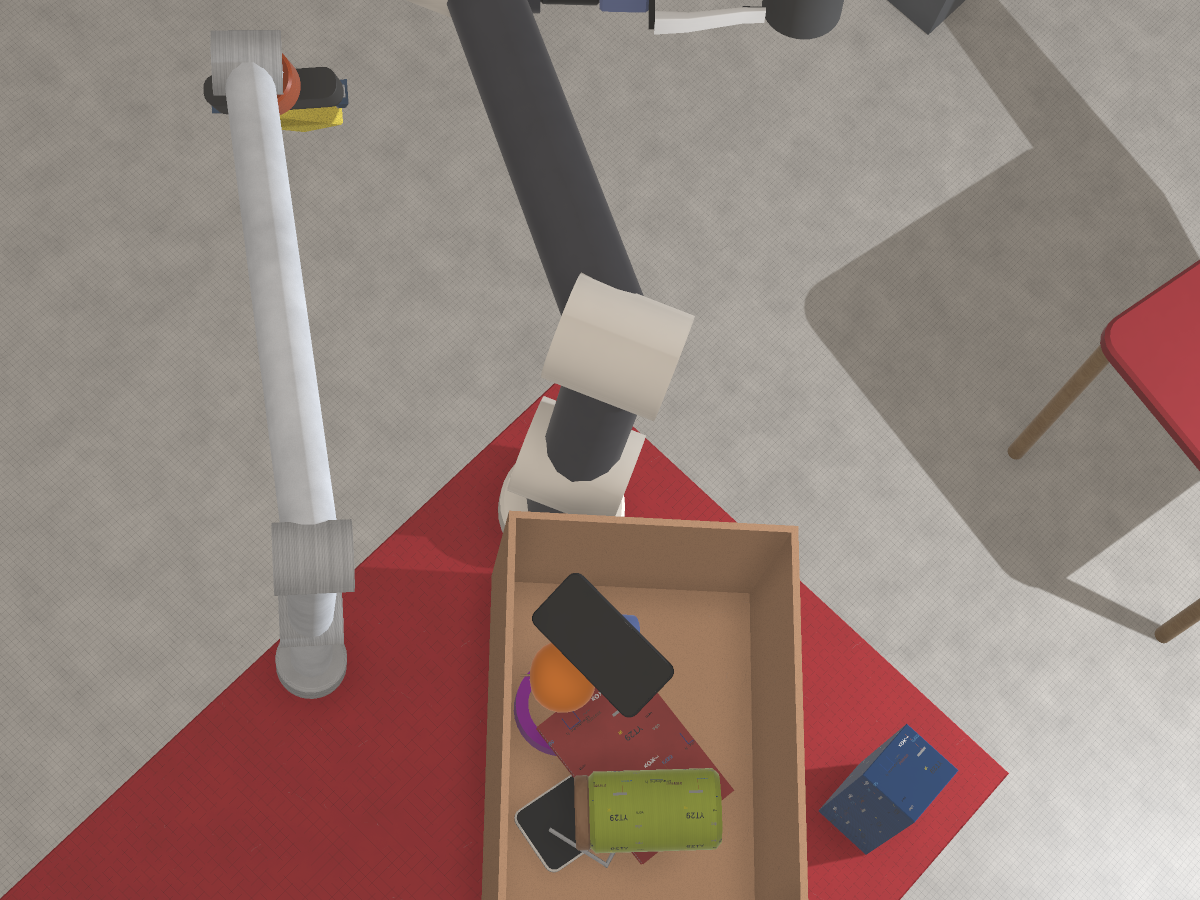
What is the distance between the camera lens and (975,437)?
333.8 cm

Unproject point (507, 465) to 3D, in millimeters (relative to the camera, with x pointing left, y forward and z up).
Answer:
(106, 2290, -18)

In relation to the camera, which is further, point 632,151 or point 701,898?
point 632,151

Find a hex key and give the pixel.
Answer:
(584,851)

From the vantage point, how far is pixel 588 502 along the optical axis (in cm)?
208.7

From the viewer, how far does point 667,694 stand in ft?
7.267

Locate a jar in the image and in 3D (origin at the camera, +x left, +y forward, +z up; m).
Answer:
(648, 810), at (-0.049, 2.040, -0.367)

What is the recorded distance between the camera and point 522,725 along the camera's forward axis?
215.7 centimetres

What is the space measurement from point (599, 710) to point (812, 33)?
0.762 m

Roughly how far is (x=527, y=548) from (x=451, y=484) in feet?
0.604

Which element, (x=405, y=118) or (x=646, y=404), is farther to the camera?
(x=405, y=118)

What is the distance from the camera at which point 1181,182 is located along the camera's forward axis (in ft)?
11.715

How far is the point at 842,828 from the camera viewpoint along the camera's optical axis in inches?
85.65

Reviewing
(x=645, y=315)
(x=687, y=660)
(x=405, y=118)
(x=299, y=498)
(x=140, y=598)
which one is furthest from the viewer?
(x=405, y=118)

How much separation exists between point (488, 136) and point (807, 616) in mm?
1423

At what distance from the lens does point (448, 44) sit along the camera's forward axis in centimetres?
347.6

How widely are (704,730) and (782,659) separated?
0.573 ft

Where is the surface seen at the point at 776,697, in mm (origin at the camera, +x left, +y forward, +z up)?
(-184, 2096, -259)

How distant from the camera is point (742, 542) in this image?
2.101 metres
